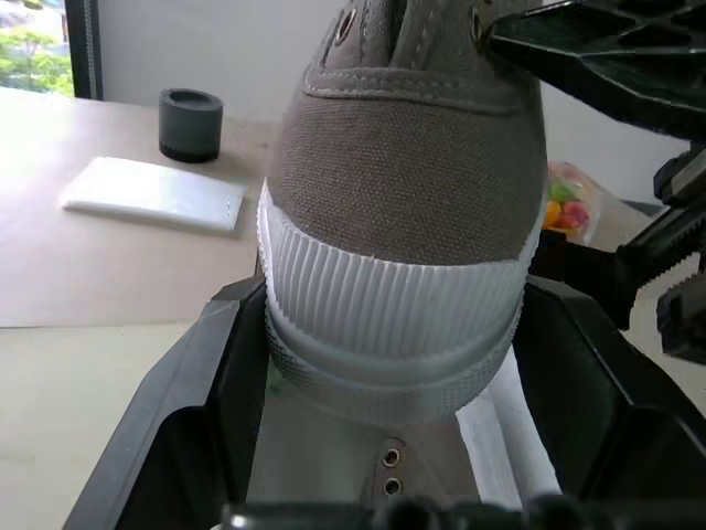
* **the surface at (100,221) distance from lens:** 0.34 m
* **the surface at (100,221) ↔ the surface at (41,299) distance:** 0.10 m
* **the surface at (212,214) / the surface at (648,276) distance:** 0.33 m
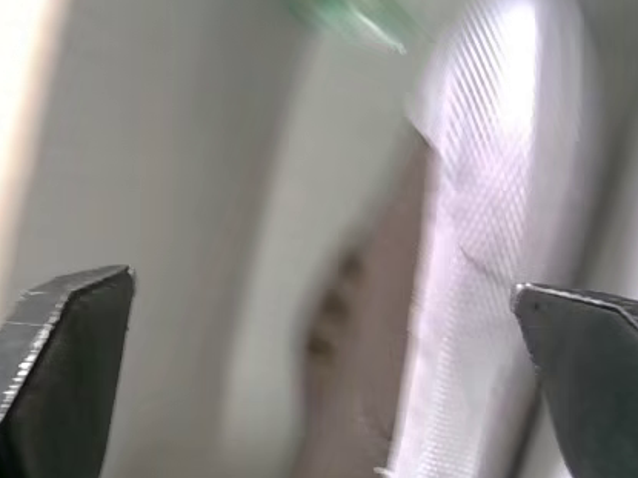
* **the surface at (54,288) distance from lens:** 0.08 m
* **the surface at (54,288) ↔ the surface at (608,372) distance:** 0.07 m
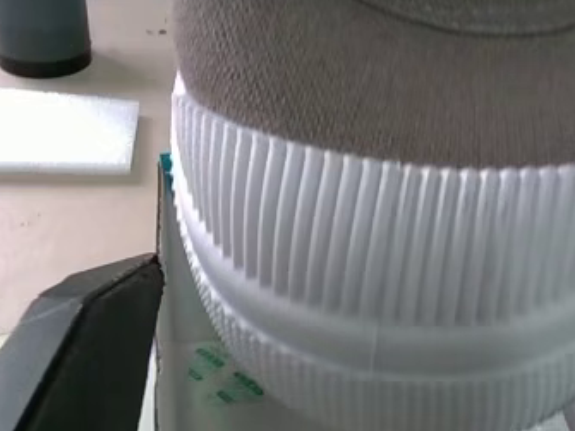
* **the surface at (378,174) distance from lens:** 0.07 m
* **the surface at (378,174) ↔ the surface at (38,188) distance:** 0.33 m
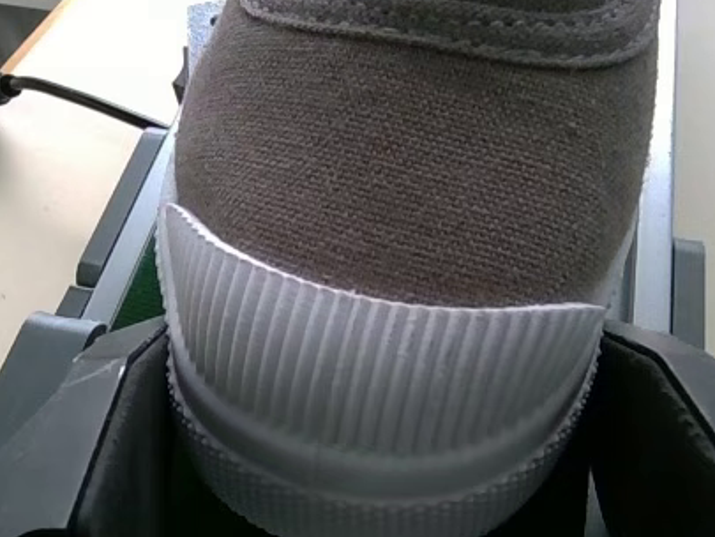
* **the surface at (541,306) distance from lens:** 0.07 m
